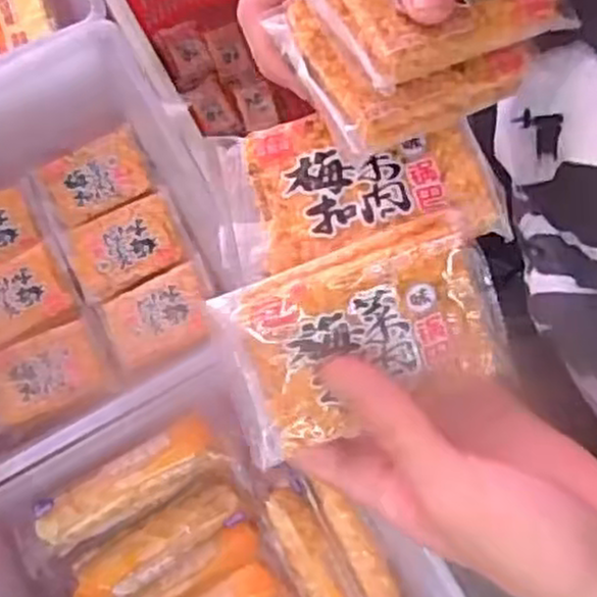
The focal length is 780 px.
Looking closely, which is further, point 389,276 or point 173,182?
point 173,182

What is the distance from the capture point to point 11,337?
0.675m

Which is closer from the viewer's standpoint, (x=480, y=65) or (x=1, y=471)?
(x=480, y=65)

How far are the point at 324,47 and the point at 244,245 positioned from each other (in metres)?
0.089

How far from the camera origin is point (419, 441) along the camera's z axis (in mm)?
299

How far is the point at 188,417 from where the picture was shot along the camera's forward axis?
2.125ft

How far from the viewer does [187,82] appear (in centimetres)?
140.6

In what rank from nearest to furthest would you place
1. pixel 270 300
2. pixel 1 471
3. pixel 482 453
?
pixel 270 300
pixel 482 453
pixel 1 471

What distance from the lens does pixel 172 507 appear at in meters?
0.665

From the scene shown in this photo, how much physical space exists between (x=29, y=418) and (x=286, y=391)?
0.430m

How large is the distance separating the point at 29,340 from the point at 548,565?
510 millimetres

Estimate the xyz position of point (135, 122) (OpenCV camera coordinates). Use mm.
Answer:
(-154, -166, 707)

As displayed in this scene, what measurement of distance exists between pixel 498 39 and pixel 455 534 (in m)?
0.190

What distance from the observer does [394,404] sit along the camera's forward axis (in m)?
0.300

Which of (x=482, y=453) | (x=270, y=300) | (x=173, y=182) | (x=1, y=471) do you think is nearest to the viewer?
(x=270, y=300)

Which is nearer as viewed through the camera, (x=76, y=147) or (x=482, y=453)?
(x=482, y=453)

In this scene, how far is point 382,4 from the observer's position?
287 millimetres

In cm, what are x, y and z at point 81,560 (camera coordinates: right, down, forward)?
(-18.2, 21.5, 65.4)

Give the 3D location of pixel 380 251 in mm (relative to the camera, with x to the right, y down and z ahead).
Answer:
(30, -19, 298)

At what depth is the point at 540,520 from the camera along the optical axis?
292mm

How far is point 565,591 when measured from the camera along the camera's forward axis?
0.951 ft

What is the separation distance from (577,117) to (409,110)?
0.086 metres

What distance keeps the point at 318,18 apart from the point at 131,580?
19.79 inches
